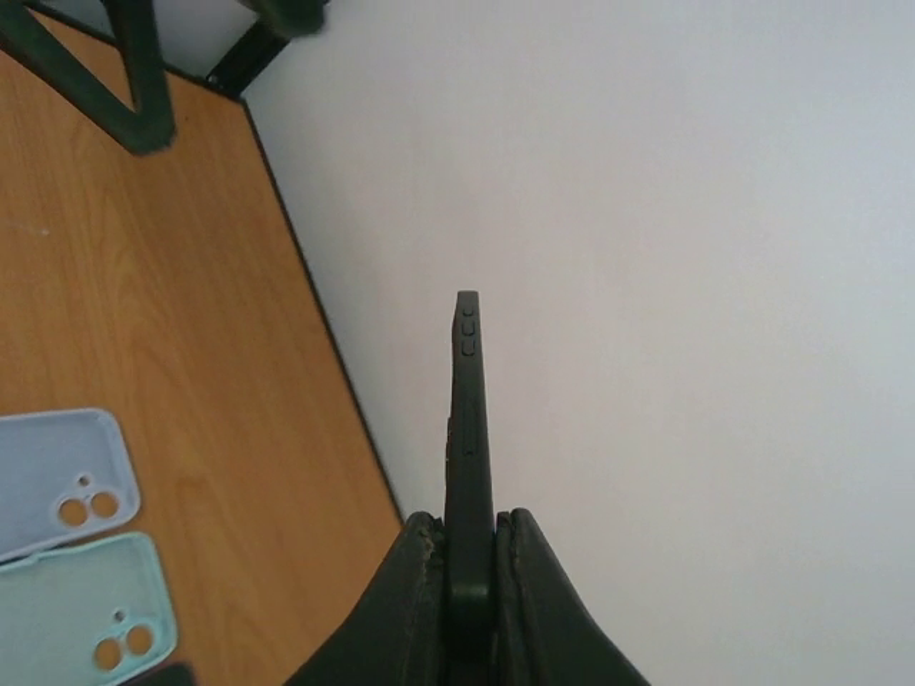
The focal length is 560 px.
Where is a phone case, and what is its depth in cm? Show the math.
Pixel: (67, 485)
Edge pixels: (57, 412), (71, 540)
Span in the image = √((71 - 57)² + (540 - 412)²) = 129 px
Actual span ≈ 7.7 cm
Distance from the camera = focal length × actual span / span in the image = 560 × 7.7 / 129 = 33.4 cm
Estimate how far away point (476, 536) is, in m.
0.084
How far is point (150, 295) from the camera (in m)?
0.432
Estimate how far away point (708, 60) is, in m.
0.437
